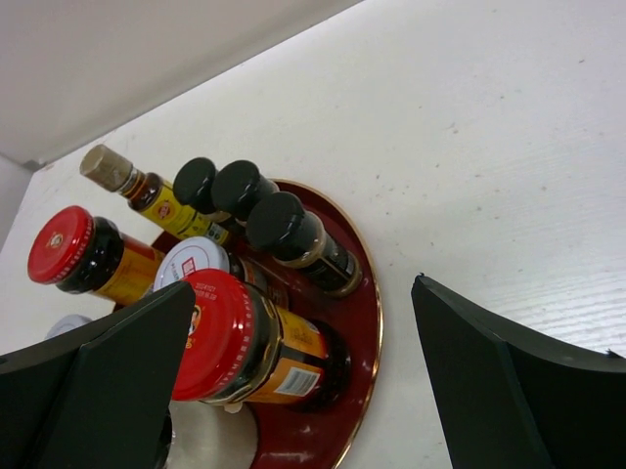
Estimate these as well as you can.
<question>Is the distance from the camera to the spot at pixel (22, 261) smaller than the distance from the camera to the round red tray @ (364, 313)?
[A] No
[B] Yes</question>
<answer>A</answer>
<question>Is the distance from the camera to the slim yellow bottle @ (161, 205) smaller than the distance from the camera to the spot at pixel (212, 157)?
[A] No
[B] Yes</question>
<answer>B</answer>
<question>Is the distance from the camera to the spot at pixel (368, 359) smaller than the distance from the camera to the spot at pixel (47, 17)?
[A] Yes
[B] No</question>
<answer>A</answer>
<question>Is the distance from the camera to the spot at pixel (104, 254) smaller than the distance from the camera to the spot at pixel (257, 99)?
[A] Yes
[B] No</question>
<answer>A</answer>
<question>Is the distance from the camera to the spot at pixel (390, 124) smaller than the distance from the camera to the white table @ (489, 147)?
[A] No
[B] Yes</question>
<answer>A</answer>
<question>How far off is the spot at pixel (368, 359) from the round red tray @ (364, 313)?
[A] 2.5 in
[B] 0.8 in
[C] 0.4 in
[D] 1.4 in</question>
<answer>D</answer>
